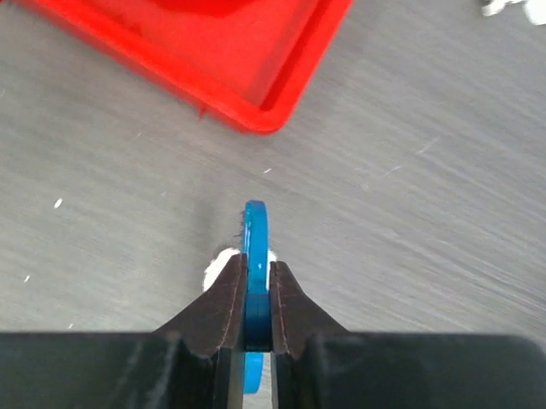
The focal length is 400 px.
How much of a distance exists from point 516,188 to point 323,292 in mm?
237

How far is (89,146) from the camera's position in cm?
31.7

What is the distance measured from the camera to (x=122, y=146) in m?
0.323

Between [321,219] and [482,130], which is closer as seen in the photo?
[321,219]

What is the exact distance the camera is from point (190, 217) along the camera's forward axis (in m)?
0.331

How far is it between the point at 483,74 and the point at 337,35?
0.536 feet

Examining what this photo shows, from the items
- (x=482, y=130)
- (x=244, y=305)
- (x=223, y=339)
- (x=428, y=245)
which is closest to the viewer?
(x=223, y=339)

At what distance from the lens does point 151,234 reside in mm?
322

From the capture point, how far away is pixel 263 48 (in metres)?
0.357

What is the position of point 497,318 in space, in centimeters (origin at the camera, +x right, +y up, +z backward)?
(22.6, -11.4, -39.3)

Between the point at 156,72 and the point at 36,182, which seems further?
the point at 36,182

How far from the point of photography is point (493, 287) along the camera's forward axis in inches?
15.55

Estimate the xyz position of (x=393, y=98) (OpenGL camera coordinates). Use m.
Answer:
(0.117, 0.102, -0.387)

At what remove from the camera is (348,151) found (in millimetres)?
371

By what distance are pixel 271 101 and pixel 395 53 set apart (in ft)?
0.549

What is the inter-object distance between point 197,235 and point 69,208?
0.103 meters

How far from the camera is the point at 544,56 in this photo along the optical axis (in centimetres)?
43.6

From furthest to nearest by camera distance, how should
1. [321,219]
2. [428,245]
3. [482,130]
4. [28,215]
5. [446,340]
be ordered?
[482,130] → [428,245] → [321,219] → [28,215] → [446,340]

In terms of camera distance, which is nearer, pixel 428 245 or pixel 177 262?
pixel 177 262

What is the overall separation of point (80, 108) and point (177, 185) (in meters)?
0.099

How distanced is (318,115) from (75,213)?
0.225 meters

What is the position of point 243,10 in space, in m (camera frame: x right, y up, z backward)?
(-0.026, 0.174, -0.356)

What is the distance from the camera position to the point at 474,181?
40.1 cm
